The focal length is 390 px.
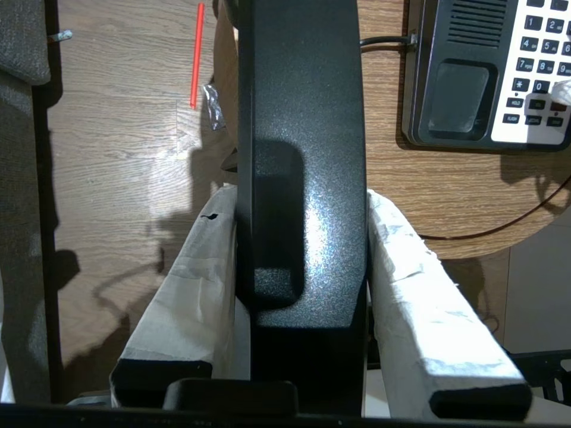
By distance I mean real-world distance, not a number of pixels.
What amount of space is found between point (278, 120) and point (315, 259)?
0.04 metres

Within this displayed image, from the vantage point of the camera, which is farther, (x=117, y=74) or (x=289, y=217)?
(x=117, y=74)

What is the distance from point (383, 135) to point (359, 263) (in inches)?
10.45

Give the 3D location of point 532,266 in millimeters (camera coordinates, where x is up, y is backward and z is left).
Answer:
(-133, -1006, -628)

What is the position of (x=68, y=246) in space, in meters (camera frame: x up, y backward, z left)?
(-0.071, -0.796, 0.466)

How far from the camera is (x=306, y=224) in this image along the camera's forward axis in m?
0.10

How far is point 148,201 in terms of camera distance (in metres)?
0.85

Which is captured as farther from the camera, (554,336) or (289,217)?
(554,336)

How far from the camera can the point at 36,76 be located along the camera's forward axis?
60.6 cm

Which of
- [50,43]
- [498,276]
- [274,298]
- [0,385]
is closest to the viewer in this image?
[274,298]

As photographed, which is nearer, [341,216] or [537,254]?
[341,216]

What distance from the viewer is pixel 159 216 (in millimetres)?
856

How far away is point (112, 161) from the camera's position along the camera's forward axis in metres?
0.81

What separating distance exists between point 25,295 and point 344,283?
0.68 meters

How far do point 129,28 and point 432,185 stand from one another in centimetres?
72.5

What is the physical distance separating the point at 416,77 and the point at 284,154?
25.4 cm

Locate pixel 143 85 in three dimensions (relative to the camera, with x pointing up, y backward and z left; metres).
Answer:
(0.276, -0.808, 0.305)

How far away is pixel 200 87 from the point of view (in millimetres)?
841

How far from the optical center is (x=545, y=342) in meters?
0.96

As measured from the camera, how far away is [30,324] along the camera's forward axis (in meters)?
0.61

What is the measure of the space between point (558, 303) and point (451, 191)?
31.43 inches

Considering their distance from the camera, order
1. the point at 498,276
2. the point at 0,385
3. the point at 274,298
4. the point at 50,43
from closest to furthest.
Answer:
the point at 274,298 < the point at 0,385 < the point at 50,43 < the point at 498,276

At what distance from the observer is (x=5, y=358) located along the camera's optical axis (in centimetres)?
49.6
